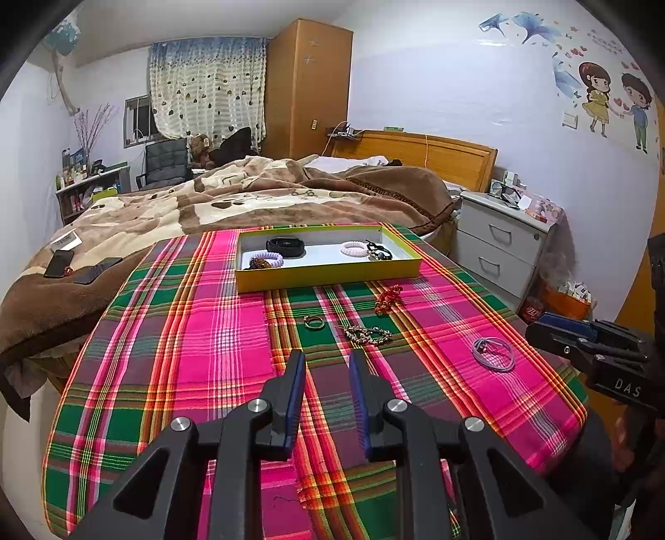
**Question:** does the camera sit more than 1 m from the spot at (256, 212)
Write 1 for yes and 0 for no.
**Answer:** 0

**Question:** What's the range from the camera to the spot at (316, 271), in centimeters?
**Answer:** Around 34.4 cm

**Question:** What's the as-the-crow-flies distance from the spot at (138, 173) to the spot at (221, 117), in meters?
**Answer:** Around 1.040 m

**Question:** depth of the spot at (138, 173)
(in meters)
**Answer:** Around 1.834 m

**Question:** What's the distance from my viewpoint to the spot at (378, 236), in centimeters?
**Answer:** Around 50.8 cm

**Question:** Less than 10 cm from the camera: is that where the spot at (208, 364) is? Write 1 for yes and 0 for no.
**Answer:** 0

